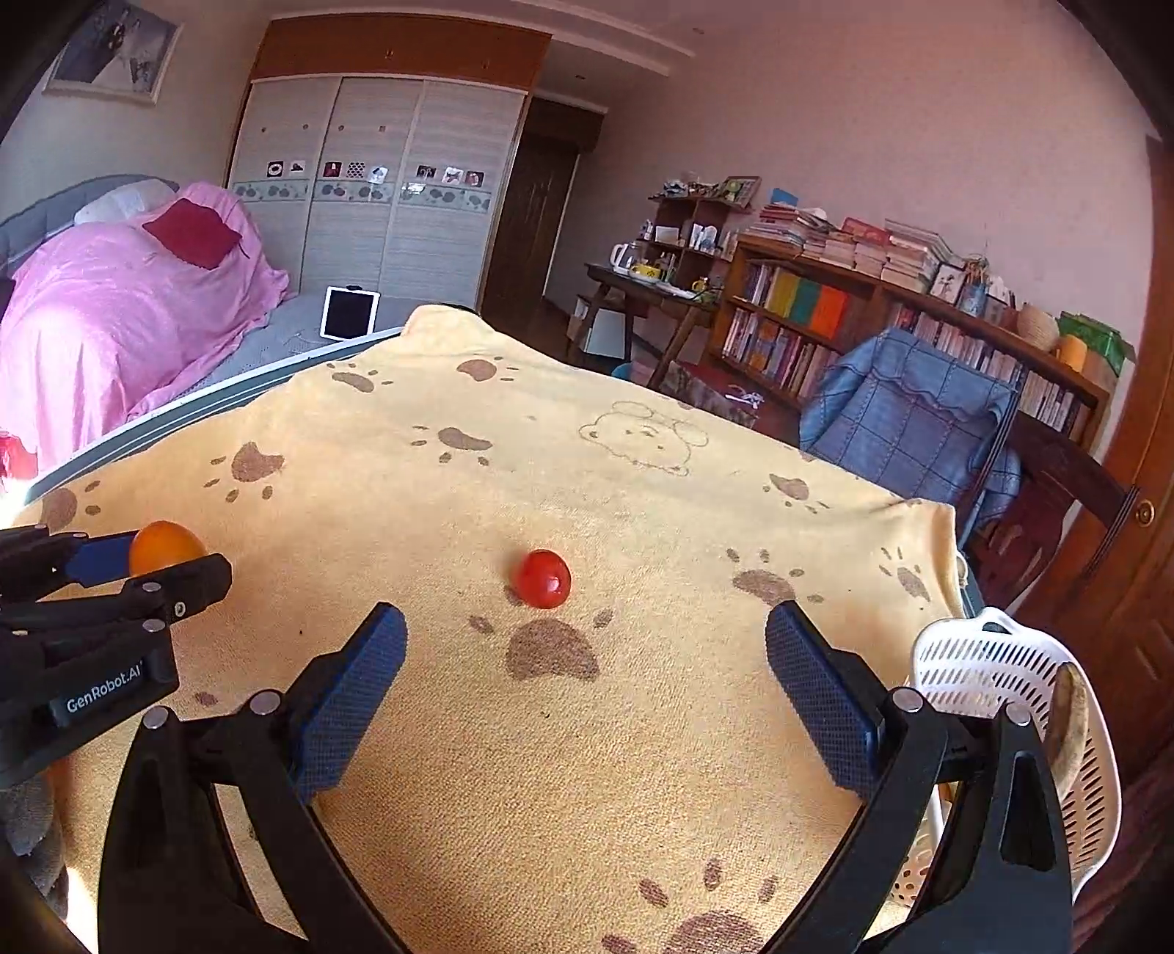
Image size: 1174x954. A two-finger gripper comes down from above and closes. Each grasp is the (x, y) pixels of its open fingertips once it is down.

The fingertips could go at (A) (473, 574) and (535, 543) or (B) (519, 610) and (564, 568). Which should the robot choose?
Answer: B

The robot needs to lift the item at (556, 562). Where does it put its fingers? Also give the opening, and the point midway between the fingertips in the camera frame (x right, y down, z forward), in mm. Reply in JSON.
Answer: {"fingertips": [[505, 570], [583, 600]], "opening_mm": 44, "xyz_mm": [-20, 54, 231]}

